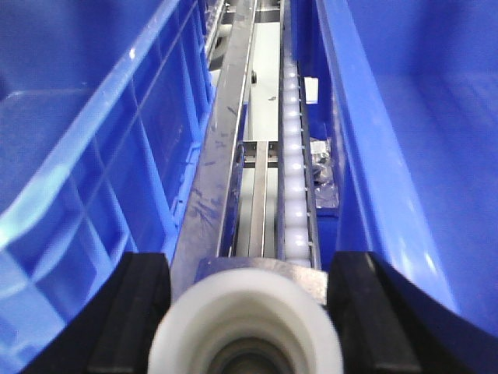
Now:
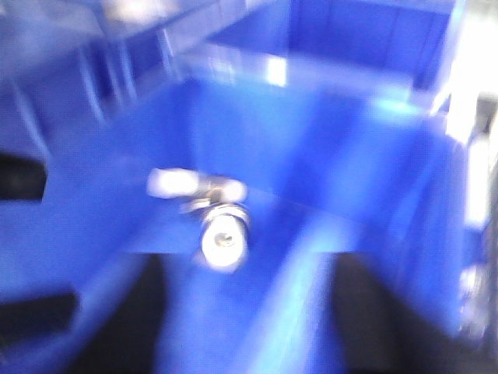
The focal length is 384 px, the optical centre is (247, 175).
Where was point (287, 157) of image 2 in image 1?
[72, 38]
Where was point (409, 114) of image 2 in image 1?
out of view
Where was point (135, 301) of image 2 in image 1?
on the gripper
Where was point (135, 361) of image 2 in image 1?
on the gripper
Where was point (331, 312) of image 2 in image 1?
on the gripper
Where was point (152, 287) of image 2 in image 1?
on the gripper
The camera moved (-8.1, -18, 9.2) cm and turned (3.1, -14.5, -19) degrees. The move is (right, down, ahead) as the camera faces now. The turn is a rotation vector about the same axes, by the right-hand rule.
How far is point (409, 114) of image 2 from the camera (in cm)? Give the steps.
Same point in image 1: out of view, so can't triangulate
Depth by eye: about 39.4 cm
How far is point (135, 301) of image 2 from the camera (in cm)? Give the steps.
Same point in image 1: it moves with the camera, so can't triangulate
Depth by eye: about 9.1 cm
